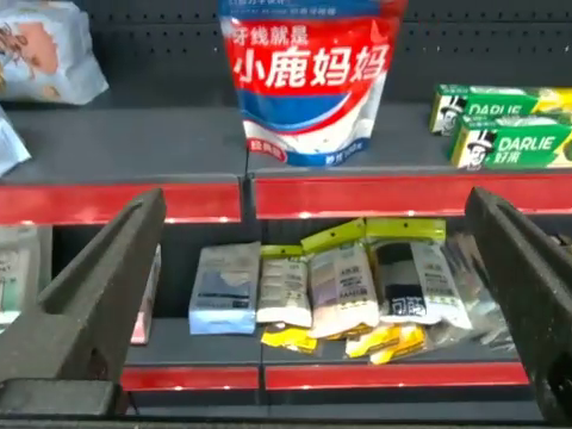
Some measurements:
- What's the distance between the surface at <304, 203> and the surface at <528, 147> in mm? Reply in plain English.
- Roughly 222 mm in a straight line.
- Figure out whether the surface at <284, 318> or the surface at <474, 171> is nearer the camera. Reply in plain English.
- The surface at <474, 171> is closer to the camera.
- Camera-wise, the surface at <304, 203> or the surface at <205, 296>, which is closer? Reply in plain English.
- The surface at <304, 203>, it seems.
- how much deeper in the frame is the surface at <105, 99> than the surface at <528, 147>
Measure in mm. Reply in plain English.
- My estimate is 142 mm.
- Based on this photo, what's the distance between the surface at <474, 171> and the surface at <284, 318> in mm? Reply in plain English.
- Just about 456 mm.
